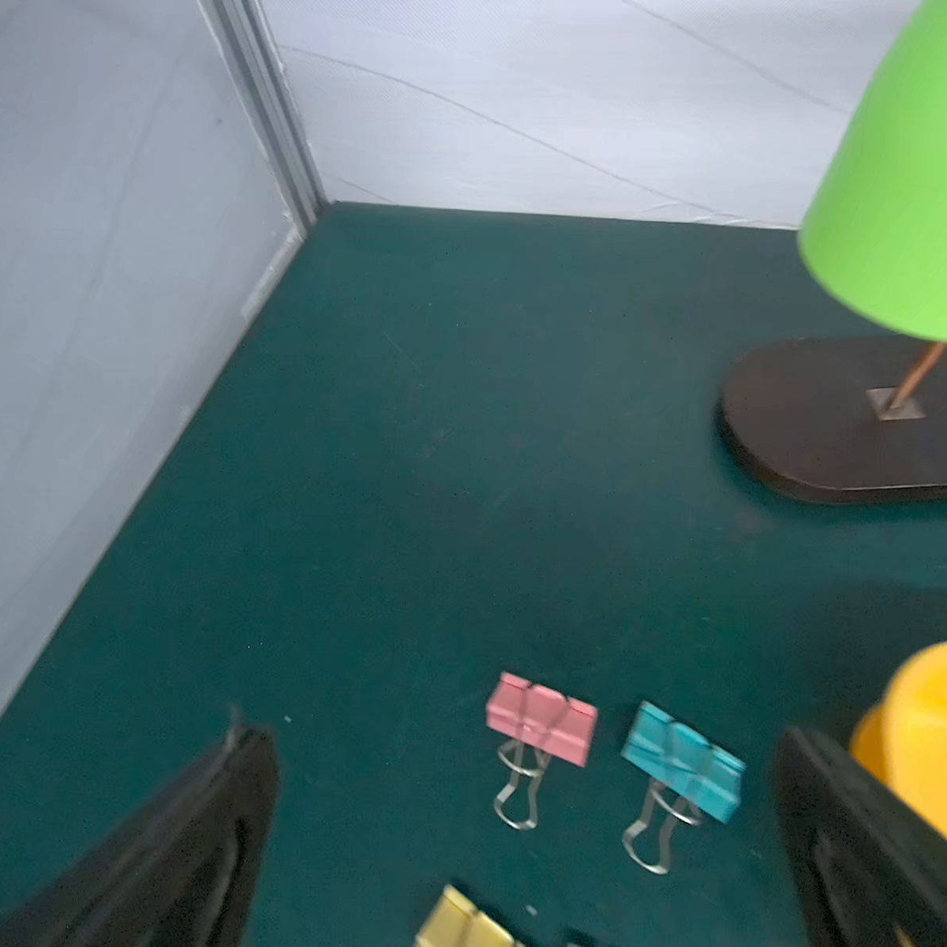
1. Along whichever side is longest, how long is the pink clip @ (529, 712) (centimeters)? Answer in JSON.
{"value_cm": 5.3}
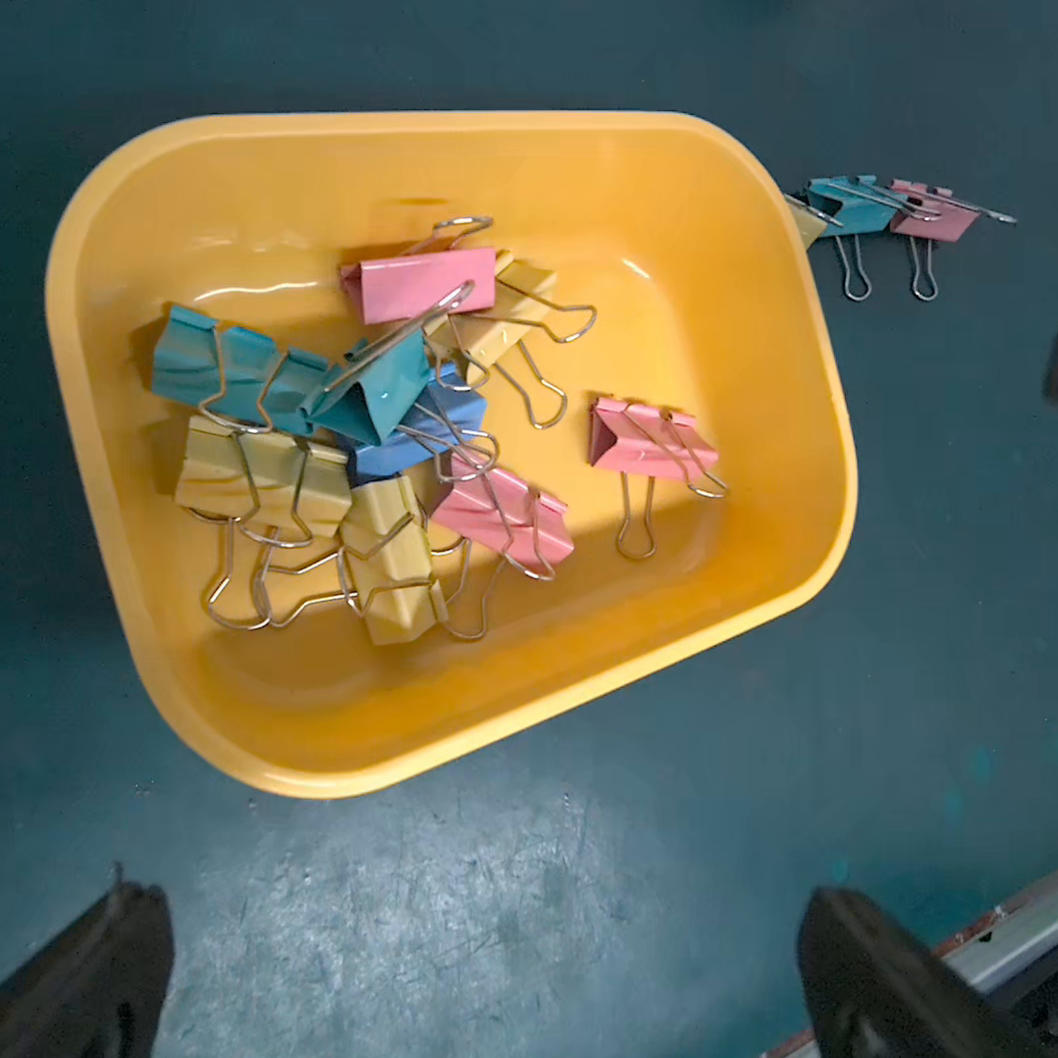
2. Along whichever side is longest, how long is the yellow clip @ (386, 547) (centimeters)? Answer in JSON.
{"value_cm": 5.0}
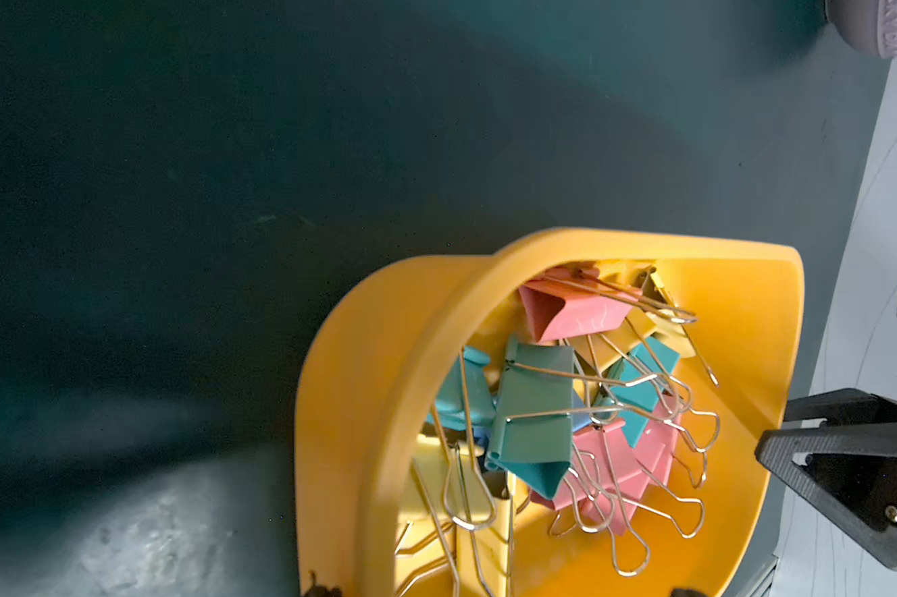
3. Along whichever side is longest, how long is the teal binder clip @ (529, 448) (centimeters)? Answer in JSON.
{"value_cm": 4.8}
